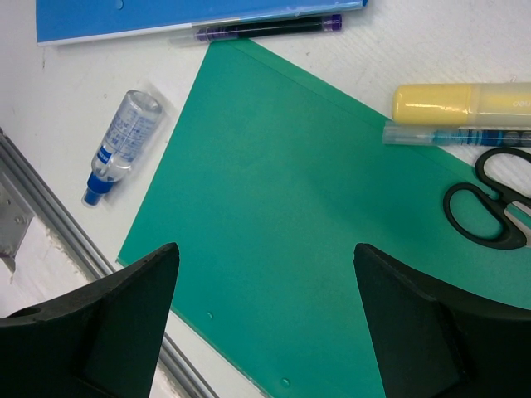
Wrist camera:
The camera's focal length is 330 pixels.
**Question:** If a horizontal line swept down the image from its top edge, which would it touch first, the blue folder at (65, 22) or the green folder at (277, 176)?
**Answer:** The blue folder.

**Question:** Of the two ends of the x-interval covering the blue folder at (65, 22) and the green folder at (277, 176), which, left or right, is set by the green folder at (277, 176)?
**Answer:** Right.

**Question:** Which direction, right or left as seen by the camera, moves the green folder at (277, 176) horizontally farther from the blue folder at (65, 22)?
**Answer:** Right.

